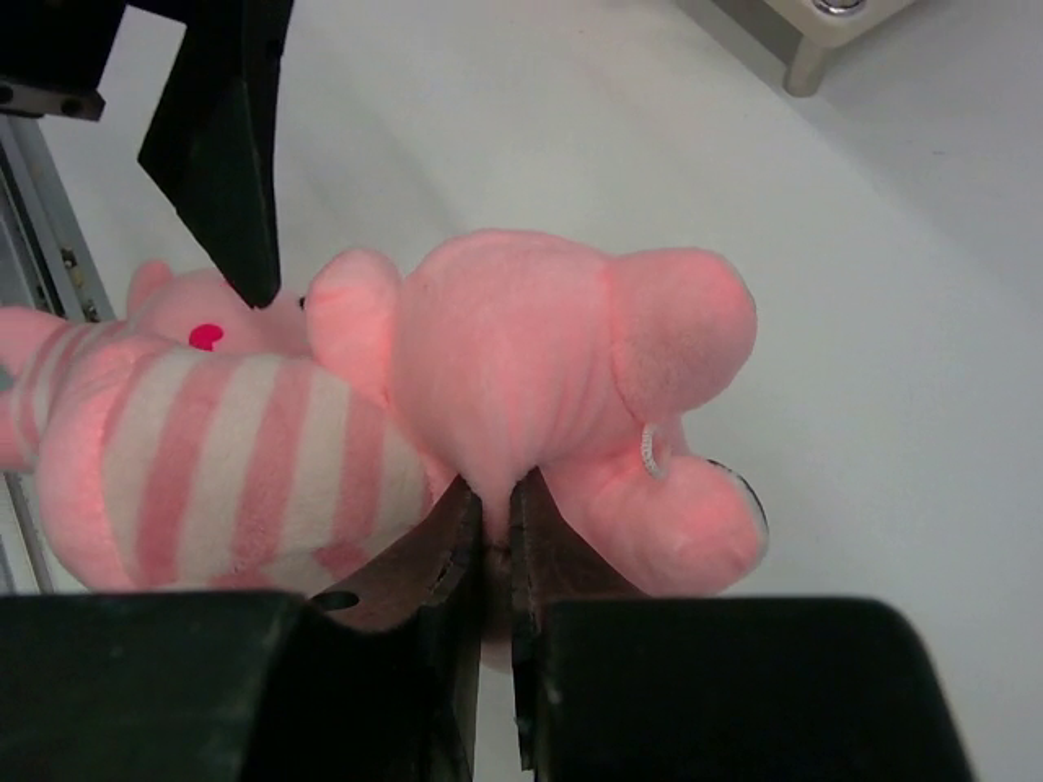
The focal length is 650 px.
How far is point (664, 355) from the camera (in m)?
0.135
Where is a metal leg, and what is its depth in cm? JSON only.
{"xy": [805, 72], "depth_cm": 41.3}
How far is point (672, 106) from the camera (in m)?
0.433
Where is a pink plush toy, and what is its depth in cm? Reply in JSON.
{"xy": [527, 351], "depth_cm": 13.2}
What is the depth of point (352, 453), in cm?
15.2
